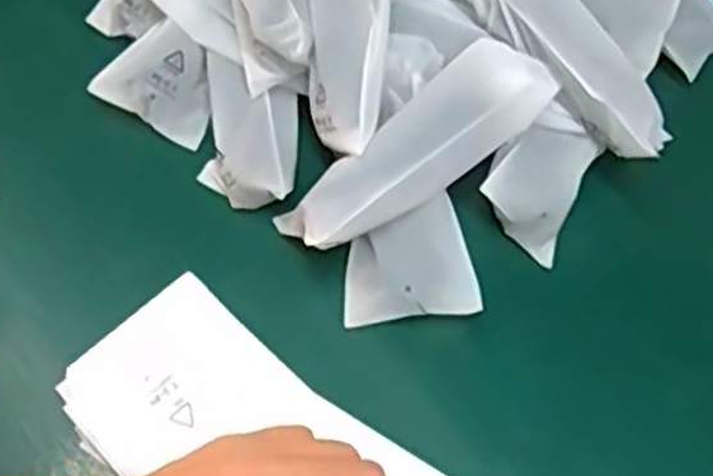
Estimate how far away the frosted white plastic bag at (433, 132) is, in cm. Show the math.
Edge pixels: (312, 245), (530, 57)
Real size: about 14.1 cm
Size in the image = sqrt((530 - 312)^2 + (245 - 57)^2) = 288 px
Focal length: about 880 px
Depth = focal length * real size / size in the image = 880 * 14.1 / 288 = 43.1 cm
